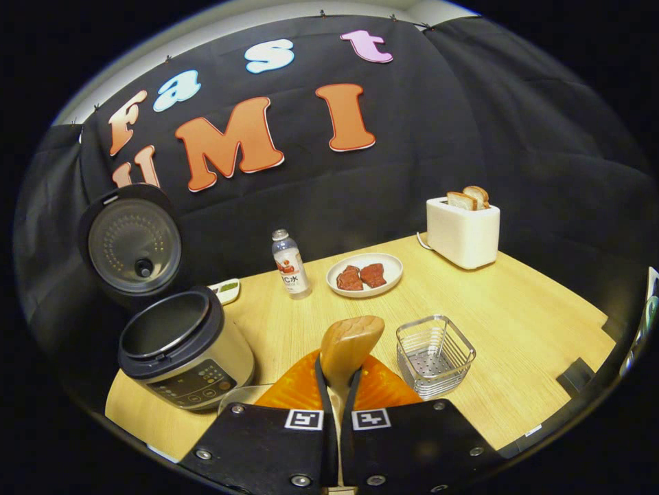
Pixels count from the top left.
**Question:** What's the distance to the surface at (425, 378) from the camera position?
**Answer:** Approx. 18.1 centimetres

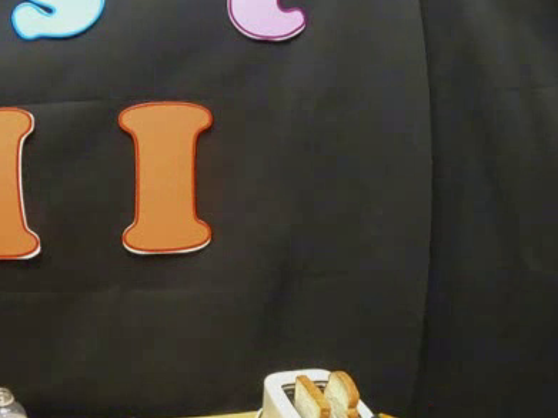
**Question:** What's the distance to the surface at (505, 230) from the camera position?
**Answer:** Approx. 77.4 centimetres

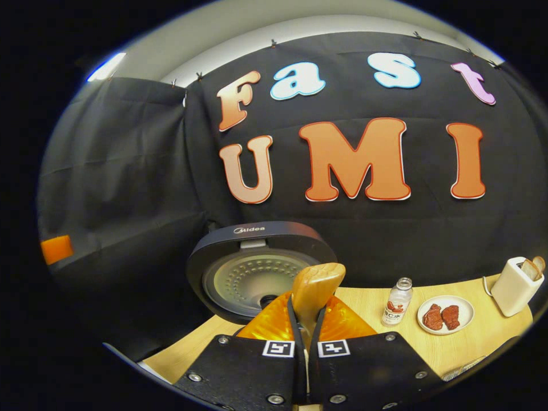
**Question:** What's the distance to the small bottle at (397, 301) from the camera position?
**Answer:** Approx. 30.5 centimetres

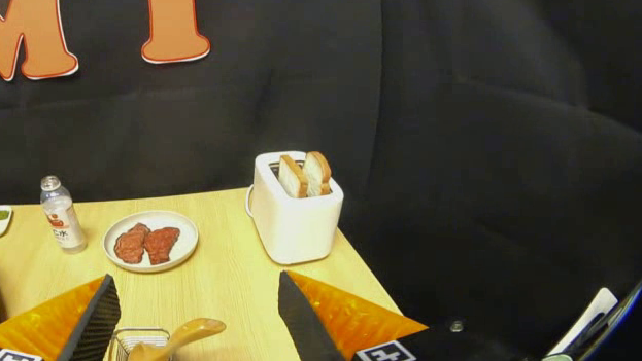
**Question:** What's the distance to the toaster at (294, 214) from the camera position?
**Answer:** Approx. 52.0 centimetres

